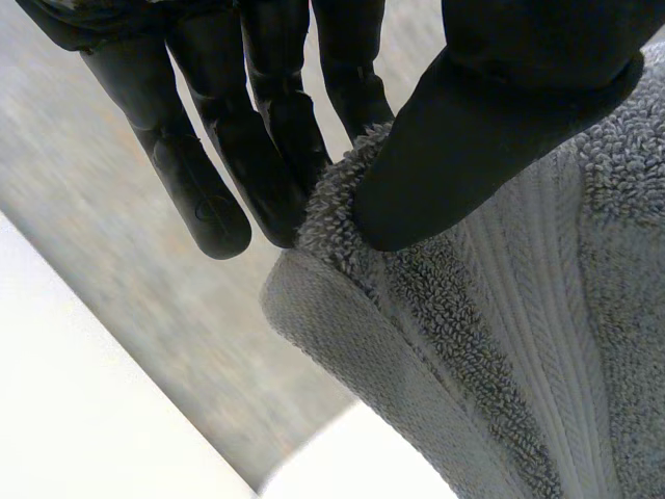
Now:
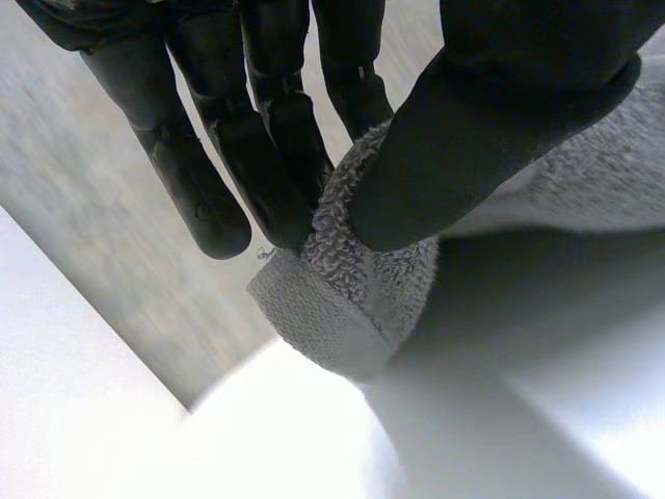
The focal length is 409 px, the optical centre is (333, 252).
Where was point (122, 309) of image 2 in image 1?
[199, 408]
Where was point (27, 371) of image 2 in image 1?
[157, 482]
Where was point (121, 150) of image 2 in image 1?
[201, 279]
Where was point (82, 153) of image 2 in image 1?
[170, 283]
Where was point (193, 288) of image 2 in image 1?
[259, 387]
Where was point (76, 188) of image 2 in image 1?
[164, 311]
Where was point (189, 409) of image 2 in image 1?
[257, 490]
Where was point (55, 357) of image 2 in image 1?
[168, 464]
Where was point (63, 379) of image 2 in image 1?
[178, 484]
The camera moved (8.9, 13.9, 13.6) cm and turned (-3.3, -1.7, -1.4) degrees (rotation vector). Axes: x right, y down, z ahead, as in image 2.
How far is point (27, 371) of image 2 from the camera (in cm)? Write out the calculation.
Same point in image 1: (157, 482)
Lens distortion: small
Without the rotation = (157, 482) rotated by (3.3, 1.7, 1.4) degrees = (171, 445)
Parallax in x = 171 - 27 = 144 px
Pixels from centre = 171 - 333 = -162 px
Depth = (focal length * move right - pixels from centre * move ahead) / parallax = (409 * 8.9 - (-162) * 13.6) / 144 = (3640.1 - (-2203.2)) / 144 = 5843.3 / 144 = 40.6 cm
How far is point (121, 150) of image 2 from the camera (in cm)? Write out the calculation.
Same point in image 1: (201, 279)
Lens distortion: small
Without the rotation = (201, 279) rotated by (3.3, 1.7, 1.4) degrees = (214, 252)
Parallax in y = 252 - 150 = 102 px
Pixels from centre = 252 - 252 = 0 px
Depth = (focal length * move down - pixels from centre * move ahead) / parallax = (409 * 13.9 - 0 * 13.6) / 102 = (5685.1 - 0) / 102 = 5685.1 / 102 = 55.7 cm
